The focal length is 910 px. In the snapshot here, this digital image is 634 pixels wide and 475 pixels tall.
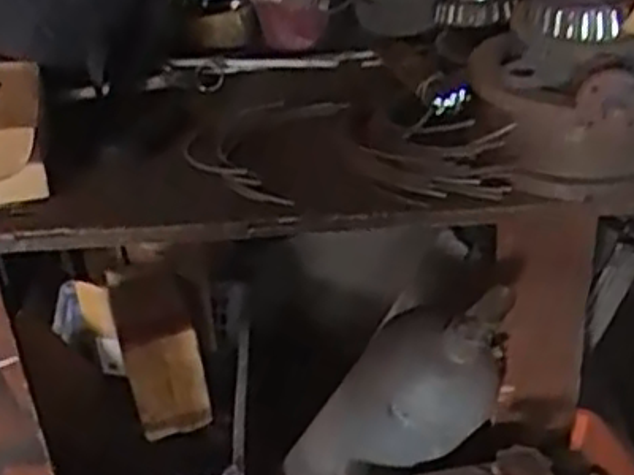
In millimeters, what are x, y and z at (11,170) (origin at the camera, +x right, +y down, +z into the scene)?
(-291, -64, 875)

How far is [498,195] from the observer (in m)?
0.902

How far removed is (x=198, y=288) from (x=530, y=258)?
0.636 meters

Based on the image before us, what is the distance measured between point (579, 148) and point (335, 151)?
0.261 metres

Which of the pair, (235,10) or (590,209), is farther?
(235,10)

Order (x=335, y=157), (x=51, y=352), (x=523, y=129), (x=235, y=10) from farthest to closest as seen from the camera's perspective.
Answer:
(x=51, y=352) → (x=235, y=10) → (x=335, y=157) → (x=523, y=129)

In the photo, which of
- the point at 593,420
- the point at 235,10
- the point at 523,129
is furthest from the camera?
the point at 235,10

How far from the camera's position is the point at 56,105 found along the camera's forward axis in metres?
1.076

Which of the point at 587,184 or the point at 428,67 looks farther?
the point at 428,67

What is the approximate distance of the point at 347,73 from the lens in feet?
3.747

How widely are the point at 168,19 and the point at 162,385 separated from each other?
21.29 inches

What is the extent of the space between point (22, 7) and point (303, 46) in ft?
1.228

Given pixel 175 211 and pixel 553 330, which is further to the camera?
pixel 553 330

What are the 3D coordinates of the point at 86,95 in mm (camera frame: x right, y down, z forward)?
(-281, -173, 1111)

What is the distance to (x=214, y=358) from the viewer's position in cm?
153.5

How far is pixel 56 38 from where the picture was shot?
112.3cm

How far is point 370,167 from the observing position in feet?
3.067

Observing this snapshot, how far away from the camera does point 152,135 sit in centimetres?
105.5

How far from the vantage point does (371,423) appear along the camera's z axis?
42.71 inches

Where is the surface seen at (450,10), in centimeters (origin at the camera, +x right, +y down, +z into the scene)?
(16.1, -27.3, 108.9)

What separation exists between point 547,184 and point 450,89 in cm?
14.0

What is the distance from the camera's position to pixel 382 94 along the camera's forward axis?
3.561ft

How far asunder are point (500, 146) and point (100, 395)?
2.893 feet
